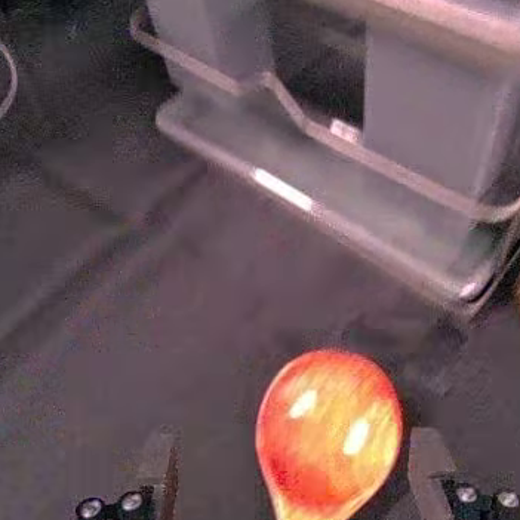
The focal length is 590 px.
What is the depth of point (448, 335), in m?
0.298
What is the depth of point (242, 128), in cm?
38.9
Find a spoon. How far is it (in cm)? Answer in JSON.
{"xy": [329, 430], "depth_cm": 25.2}
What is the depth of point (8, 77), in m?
0.470
